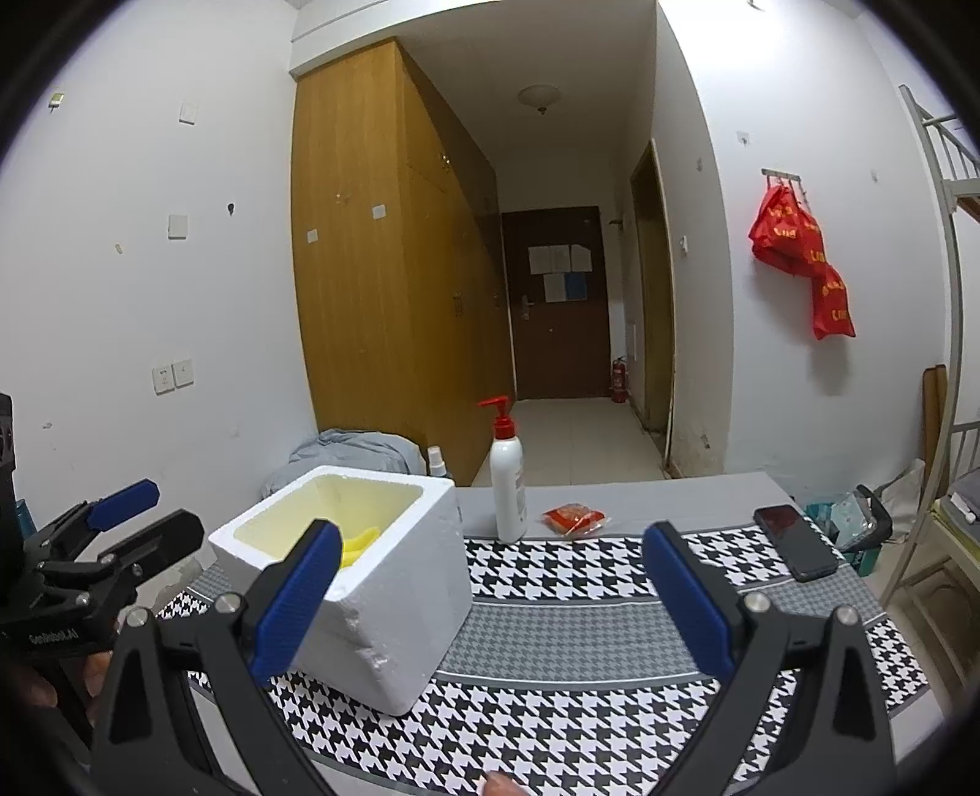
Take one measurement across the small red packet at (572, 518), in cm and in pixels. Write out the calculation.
Actual size ≈ 8.5 cm
Edge pixels: (545, 522), (604, 515)
Size in pixels = √((604 - 545)² + (522 - 515)²) = 59 px
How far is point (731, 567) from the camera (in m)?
0.368
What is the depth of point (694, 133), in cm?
104.5
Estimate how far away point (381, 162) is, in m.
1.289
